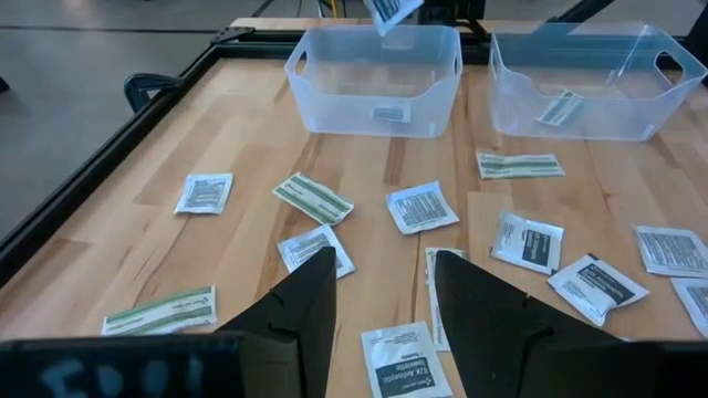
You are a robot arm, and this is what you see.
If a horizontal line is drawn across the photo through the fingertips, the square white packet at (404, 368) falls below it.
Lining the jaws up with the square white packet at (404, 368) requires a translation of 2.3cm right and 13.9cm down.
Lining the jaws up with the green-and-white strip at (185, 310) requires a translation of 15.0cm left and 12.6cm down.
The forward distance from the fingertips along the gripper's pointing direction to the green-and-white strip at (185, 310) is 14.5cm.
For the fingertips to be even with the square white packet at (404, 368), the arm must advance 9.8cm.
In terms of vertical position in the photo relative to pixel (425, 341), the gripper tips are further up.
